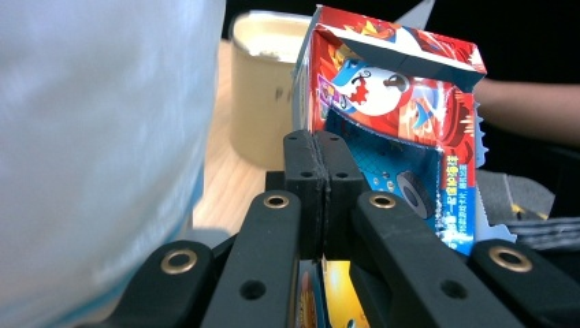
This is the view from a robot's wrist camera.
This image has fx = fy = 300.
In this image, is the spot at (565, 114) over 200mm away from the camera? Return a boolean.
true
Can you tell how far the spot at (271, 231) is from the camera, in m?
about 0.067m
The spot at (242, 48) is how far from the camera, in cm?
about 25.4cm
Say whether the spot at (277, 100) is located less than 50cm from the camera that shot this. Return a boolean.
true
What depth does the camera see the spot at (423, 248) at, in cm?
about 6.1cm
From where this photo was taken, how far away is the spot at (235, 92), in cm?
about 30.0cm
